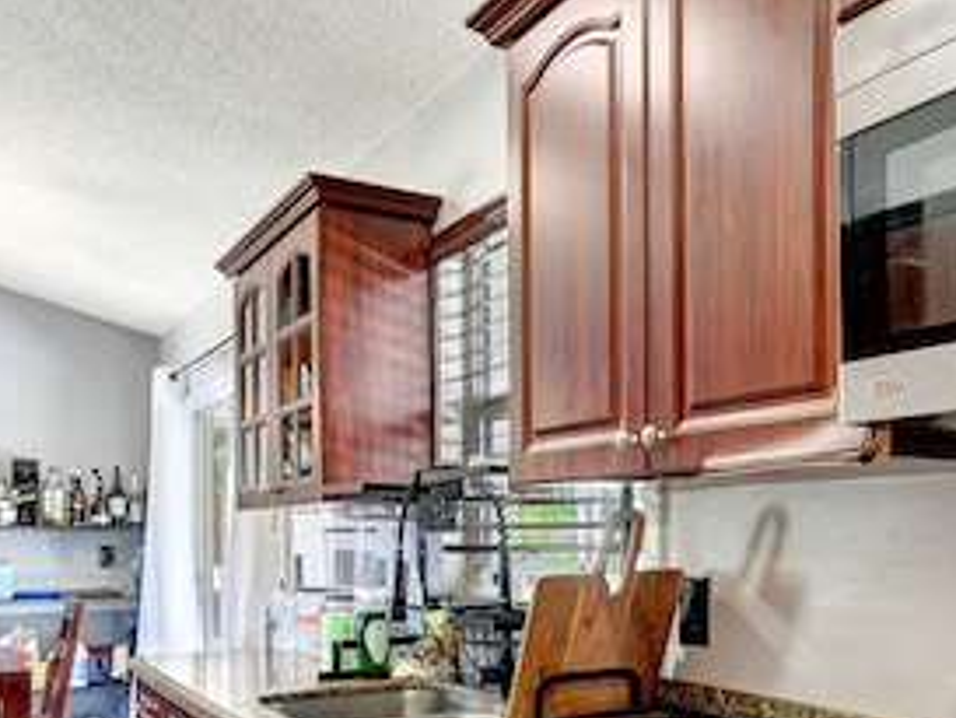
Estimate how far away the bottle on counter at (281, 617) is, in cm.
396.7
